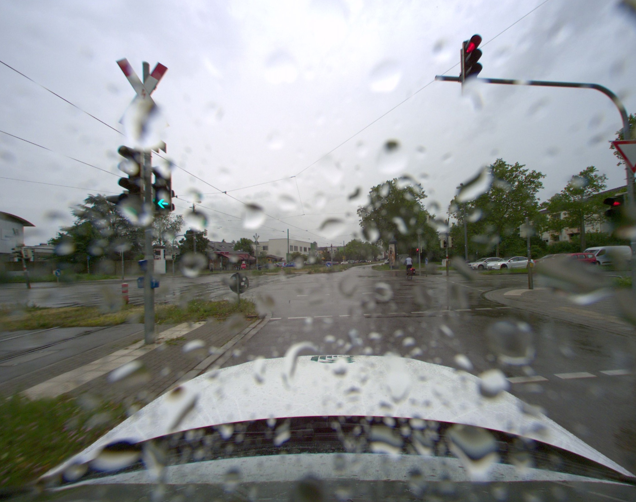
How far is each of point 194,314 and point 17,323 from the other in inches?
175

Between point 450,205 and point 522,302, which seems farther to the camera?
point 450,205

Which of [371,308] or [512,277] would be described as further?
[512,277]

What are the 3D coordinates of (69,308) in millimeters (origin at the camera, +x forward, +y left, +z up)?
(9627, 8676, -1996)

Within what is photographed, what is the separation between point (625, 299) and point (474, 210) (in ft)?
115

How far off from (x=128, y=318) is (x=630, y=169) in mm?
12610

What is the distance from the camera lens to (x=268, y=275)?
3022cm

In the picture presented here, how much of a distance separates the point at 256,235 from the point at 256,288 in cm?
2084

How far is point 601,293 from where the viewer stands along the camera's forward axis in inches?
352

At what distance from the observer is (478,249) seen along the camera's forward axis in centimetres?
4667

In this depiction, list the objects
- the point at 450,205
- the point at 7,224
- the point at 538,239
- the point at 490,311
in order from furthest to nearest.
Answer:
the point at 538,239, the point at 7,224, the point at 450,205, the point at 490,311

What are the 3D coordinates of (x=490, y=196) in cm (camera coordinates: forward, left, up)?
(3477, -2334, 731)

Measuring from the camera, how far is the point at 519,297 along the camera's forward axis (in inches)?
369

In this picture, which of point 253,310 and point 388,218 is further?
point 388,218

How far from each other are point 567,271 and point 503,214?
73.0 ft

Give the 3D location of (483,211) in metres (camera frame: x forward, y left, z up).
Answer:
(37.77, -24.30, 5.70)

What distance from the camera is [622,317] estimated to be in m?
5.86

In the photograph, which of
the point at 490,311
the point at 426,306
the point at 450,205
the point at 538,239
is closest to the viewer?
the point at 490,311

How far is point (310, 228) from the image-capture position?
32110 millimetres

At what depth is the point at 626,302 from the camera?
736cm

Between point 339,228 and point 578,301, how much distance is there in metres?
25.3

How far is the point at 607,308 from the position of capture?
22.3ft

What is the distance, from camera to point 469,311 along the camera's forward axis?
7406 mm
